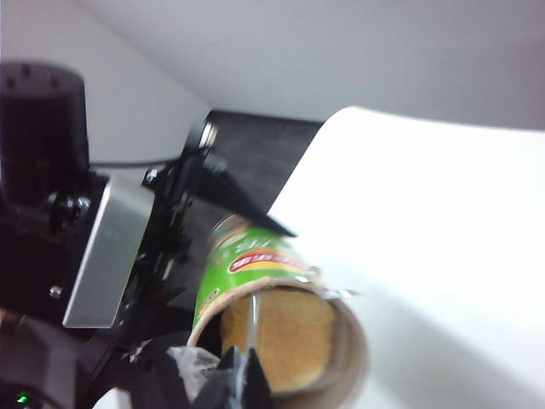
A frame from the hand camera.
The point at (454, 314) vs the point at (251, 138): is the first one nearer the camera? Yes.
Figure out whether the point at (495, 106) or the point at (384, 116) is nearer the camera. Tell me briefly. Closer: the point at (384, 116)
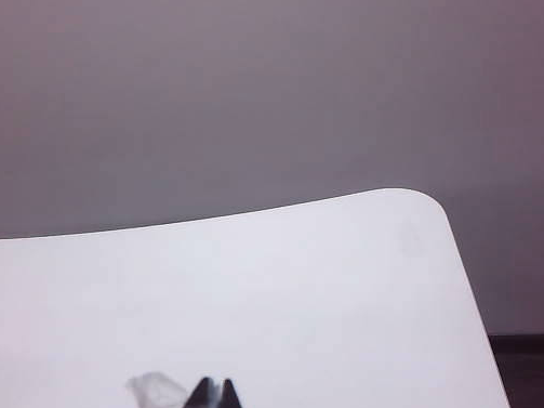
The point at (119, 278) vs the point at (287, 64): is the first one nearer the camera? Yes.
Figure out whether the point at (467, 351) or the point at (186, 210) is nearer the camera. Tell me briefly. Closer: the point at (467, 351)
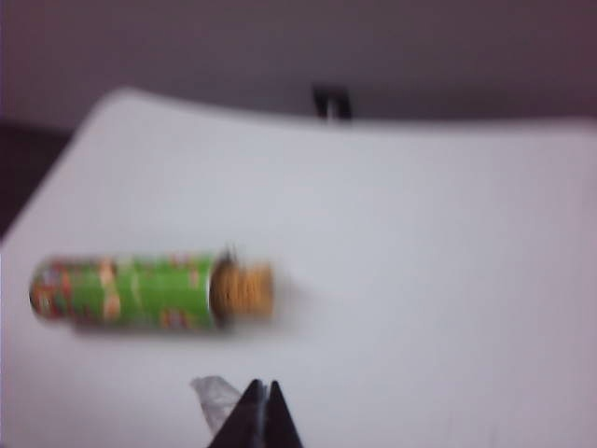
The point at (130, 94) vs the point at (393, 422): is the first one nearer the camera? No.
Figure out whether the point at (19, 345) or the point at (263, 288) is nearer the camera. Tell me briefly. Closer: the point at (263, 288)
